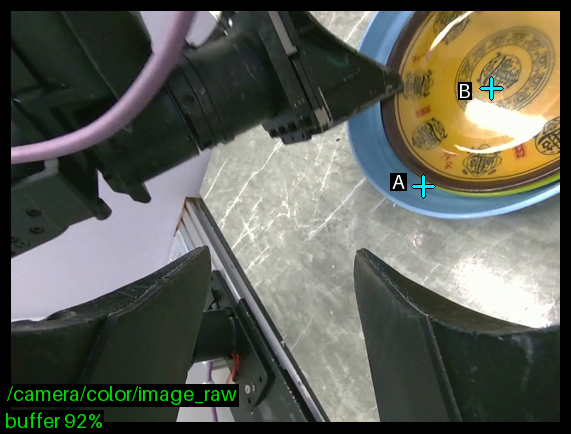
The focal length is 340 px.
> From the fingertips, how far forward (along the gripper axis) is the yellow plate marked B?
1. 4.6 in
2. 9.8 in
1
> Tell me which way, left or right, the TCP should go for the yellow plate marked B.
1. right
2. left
1
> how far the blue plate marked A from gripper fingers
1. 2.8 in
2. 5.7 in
2
